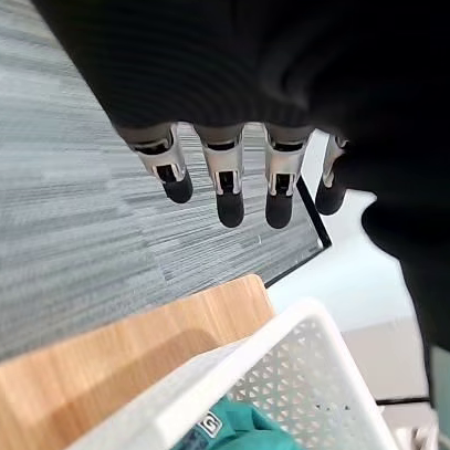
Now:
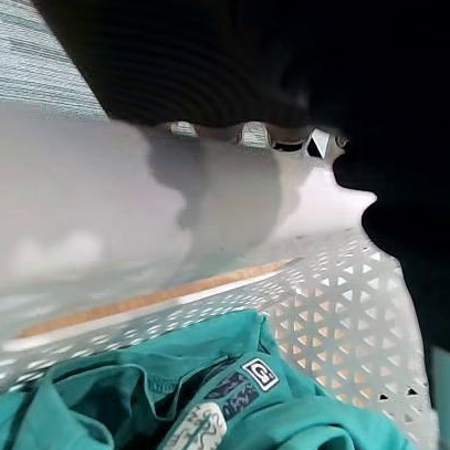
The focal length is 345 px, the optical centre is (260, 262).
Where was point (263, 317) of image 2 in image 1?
hidden
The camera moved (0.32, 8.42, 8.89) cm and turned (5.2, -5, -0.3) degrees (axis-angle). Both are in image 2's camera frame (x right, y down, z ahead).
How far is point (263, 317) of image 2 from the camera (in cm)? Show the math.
Same point in image 1: hidden, so can't triangulate
Estimated depth ≈ 22.7 cm
